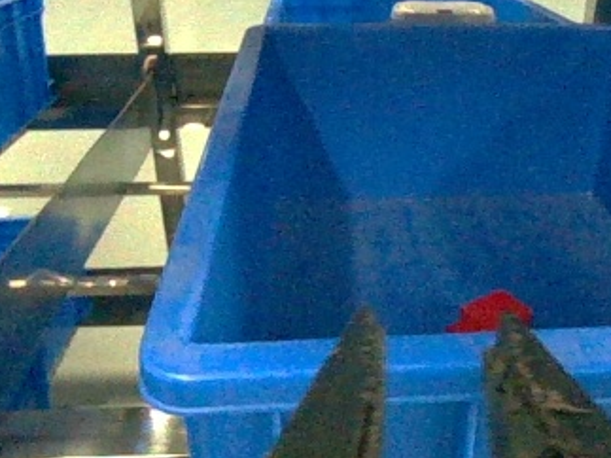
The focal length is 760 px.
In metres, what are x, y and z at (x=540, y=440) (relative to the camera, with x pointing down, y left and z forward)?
(0.022, -0.025, 0.080)

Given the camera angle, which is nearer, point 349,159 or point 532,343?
point 532,343

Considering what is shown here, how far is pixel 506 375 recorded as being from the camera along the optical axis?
93 mm

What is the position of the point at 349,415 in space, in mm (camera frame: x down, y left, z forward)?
(19, -5, 77)

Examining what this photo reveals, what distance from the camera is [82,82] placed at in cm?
110.3

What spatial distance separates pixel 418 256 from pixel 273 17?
38.4 cm

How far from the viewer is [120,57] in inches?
42.92

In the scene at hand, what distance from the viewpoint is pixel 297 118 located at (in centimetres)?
68.9

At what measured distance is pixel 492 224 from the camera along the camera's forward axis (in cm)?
67.6

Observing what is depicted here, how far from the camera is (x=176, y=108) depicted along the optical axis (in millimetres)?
1109

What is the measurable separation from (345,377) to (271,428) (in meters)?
0.186

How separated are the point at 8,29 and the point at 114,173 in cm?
25.3

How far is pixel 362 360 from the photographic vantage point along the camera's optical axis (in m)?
0.083

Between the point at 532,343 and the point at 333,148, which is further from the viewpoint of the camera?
the point at 333,148

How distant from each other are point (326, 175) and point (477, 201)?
0.147 m

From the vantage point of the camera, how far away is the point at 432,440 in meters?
0.260

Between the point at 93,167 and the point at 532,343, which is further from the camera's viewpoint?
the point at 93,167
